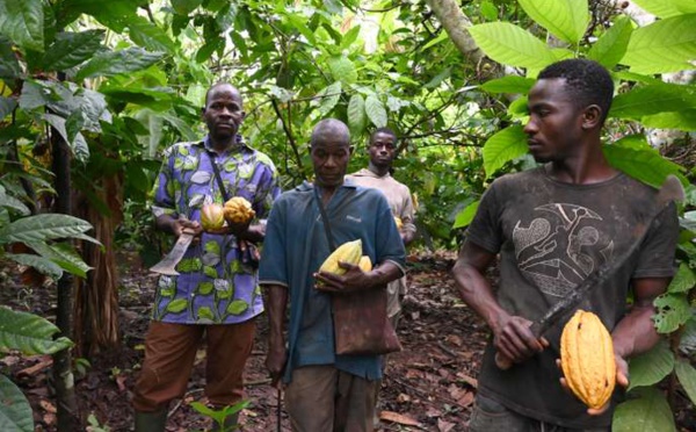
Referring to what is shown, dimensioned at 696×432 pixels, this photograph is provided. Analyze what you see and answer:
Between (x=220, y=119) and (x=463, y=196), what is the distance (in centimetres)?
232

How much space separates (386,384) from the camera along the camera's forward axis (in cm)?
389

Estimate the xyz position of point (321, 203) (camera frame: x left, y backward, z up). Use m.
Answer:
(0.10, -2.33, 0.05)

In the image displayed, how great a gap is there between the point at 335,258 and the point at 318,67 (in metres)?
2.14

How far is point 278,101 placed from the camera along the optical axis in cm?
390

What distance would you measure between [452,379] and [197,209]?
219 cm

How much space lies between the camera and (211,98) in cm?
279

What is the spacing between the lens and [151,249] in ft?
13.4

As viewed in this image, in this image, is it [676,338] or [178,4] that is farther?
[178,4]

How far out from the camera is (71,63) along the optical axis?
1511mm

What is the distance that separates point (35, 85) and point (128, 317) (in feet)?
11.0

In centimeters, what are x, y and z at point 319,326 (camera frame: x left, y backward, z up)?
(10, -224, -40)

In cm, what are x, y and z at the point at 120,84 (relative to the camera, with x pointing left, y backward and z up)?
(95, -260, 55)

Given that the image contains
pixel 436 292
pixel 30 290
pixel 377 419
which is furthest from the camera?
pixel 436 292

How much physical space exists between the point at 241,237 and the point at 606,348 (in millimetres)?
1688

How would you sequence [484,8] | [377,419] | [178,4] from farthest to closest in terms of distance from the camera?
[377,419]
[484,8]
[178,4]

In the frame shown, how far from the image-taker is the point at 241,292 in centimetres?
274

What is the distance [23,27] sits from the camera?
1.26 meters

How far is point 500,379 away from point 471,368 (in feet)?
8.79

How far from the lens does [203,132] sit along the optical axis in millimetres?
5289

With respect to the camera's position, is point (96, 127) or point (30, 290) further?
point (30, 290)

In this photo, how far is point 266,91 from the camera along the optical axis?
143 inches

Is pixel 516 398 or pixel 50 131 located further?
pixel 50 131
